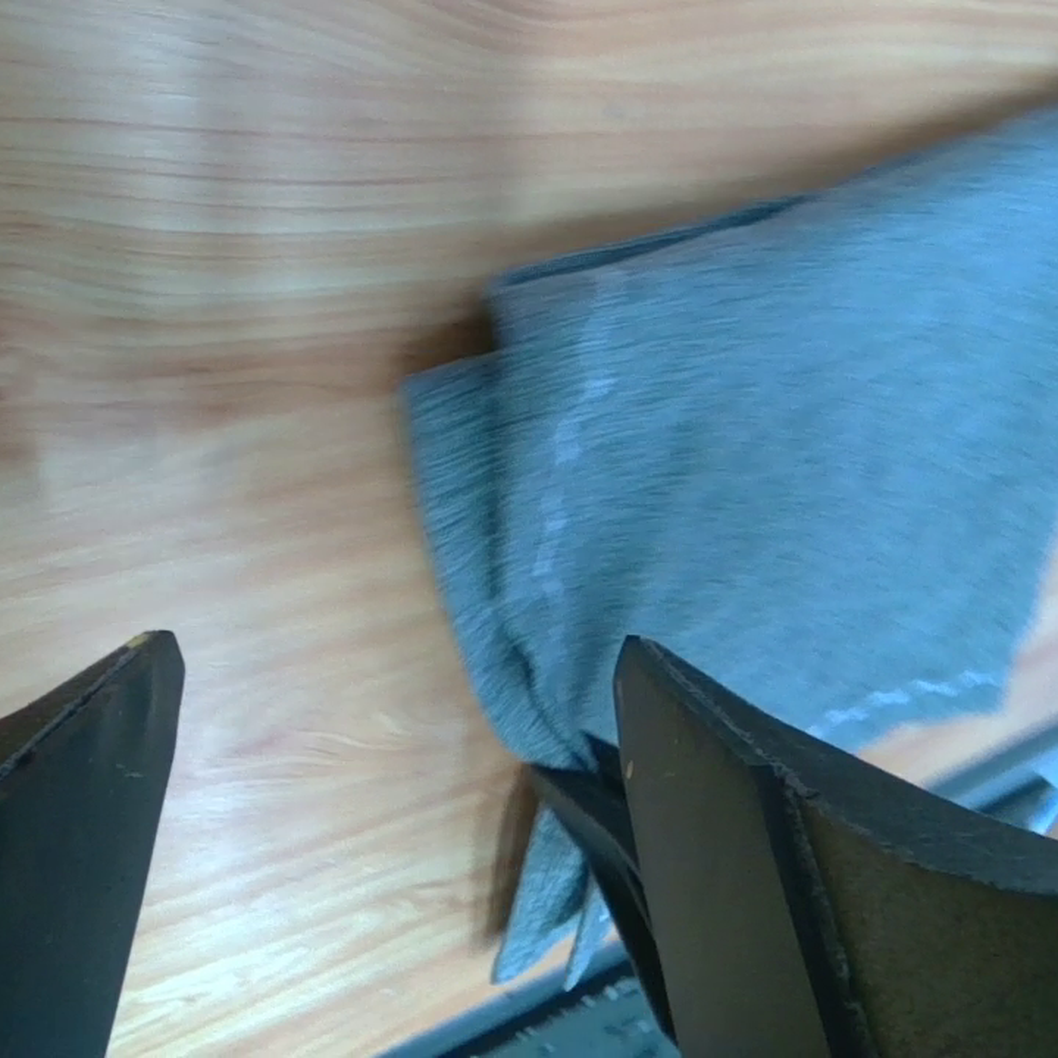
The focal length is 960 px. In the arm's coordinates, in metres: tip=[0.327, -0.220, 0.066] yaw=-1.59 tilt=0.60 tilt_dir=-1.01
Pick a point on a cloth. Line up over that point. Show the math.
Cloth: pixel (750, 453)
Going straight down, the gripper lands at: (258, 502)
Error right in the image ≈ 0.141 m
Error up in the image ≈ -0.023 m, after correcting for the viewing angle (in raw pixels, the point is above the landing spot)
Image right, in the arm's axes = (cos(yaw), sin(yaw)) = (cos(-1.59), sin(-1.59)) = (-0.019, -1.000)
Image up, in the arm's axes = (-sin(yaw), cos(yaw)) = (1.000, -0.019)
Move = error right * image right + error up * image up = 0.141 * (-0.019, -1.000) + (-0.023) * (1.000, -0.019) = (-0.026, -0.141) m
Target = tip + move = (0.327, -0.220) + (-0.026, -0.141) = (0.301, -0.361) m
Length of the move = sqrt((-0.026)^2 + (-0.141)^2) = 0.143 m
Lined up to begin with (within 0.02 m)? 0.143 >= 0.02, so no
